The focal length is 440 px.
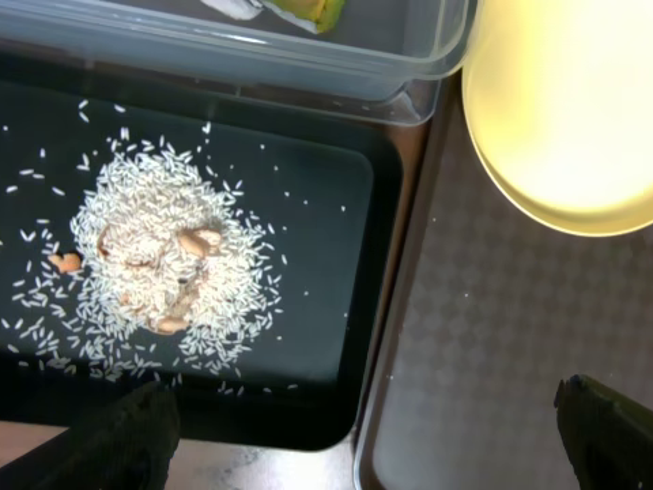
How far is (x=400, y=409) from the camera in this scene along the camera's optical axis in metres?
0.294

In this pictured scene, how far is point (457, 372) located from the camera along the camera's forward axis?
0.294m

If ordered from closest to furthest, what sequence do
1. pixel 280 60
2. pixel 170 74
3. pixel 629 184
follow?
pixel 280 60 → pixel 170 74 → pixel 629 184

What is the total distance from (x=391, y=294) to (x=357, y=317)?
27 millimetres

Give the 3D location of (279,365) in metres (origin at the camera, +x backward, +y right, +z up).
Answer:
(-0.287, -0.030, -0.077)

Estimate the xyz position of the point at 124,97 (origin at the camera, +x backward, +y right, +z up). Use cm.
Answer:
(-26.4, -11.6, 8.5)

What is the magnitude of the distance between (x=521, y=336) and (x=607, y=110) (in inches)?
6.40

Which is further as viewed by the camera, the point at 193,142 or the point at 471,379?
the point at 471,379

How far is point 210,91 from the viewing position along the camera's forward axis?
264 millimetres

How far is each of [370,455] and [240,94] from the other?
9.68 inches

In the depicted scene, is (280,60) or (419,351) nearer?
(280,60)

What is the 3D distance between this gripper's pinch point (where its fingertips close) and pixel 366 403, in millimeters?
210

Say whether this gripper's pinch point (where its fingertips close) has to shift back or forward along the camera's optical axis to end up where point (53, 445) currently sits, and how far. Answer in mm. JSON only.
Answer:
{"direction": "back", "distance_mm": 24}

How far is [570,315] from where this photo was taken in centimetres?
29.4

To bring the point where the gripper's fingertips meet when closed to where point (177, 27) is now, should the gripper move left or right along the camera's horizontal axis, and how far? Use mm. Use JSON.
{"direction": "left", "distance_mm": 63}

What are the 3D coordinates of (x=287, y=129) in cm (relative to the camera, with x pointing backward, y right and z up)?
(-27.1, -2.3, 6.9)

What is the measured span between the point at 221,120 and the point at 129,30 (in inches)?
3.67

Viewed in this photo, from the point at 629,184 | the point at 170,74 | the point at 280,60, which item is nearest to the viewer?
the point at 280,60

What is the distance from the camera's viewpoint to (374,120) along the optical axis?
0.272m

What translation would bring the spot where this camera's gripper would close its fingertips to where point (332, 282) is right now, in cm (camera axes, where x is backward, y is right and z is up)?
(-18.8, -0.3, 1.0)

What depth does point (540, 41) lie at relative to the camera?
10.68 inches

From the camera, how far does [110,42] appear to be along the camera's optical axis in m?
0.228

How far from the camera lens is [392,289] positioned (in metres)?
0.286

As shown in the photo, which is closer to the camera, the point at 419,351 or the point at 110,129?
the point at 110,129

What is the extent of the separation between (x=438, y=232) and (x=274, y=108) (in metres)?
0.128

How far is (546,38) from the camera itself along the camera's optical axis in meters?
0.271

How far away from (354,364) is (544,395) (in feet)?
0.457
